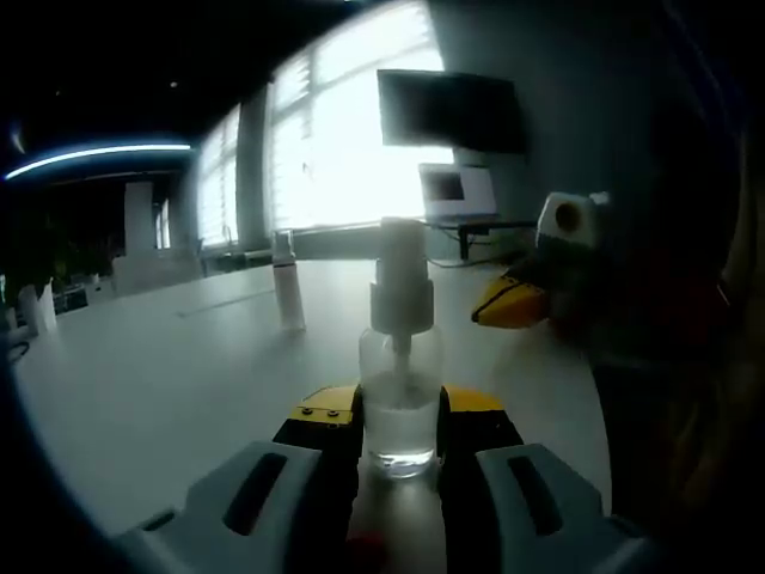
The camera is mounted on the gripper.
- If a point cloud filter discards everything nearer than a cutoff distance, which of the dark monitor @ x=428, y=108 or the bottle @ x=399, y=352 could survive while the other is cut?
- The dark monitor.
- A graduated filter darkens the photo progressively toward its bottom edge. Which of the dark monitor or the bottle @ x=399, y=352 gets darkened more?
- The bottle.
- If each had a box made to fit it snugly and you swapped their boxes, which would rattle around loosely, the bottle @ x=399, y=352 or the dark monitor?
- The bottle.
